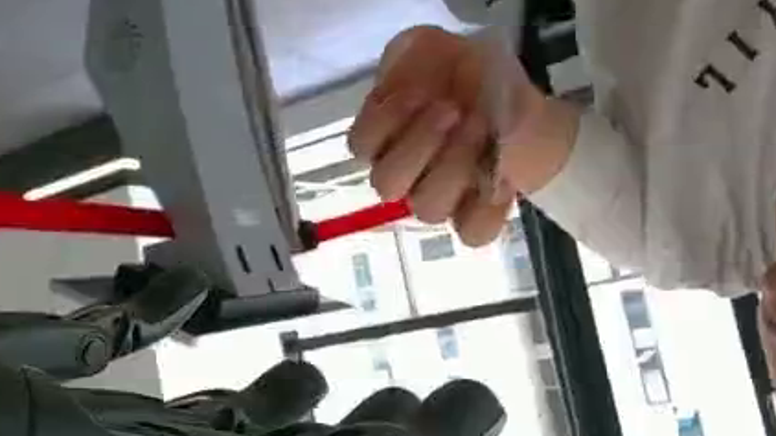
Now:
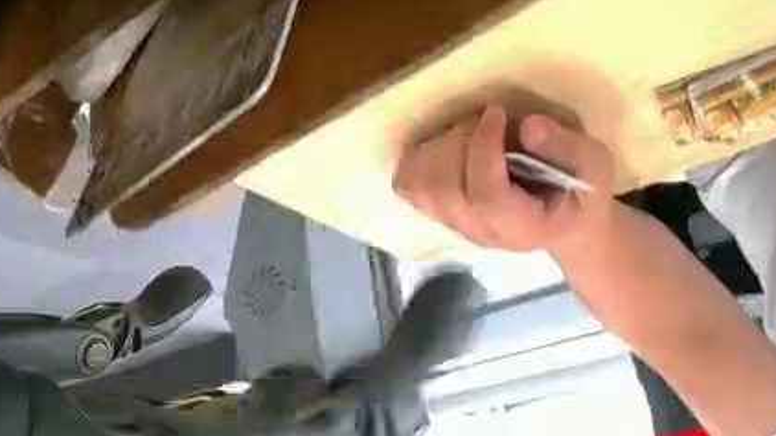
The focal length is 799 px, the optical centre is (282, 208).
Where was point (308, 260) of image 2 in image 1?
[161, 9]
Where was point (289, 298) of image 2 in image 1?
[143, 51]
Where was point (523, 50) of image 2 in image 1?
out of view
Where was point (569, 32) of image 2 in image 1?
out of view
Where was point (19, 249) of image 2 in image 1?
out of view
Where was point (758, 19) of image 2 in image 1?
out of view
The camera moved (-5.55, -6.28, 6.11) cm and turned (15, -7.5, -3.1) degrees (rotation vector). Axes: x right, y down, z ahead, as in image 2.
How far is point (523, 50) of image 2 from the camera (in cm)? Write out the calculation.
Same point in image 1: out of view, so can't triangulate
Depth ≈ 38.0 cm
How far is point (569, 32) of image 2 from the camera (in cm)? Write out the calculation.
Same point in image 1: out of view, so can't triangulate
Depth ≈ 37.1 cm
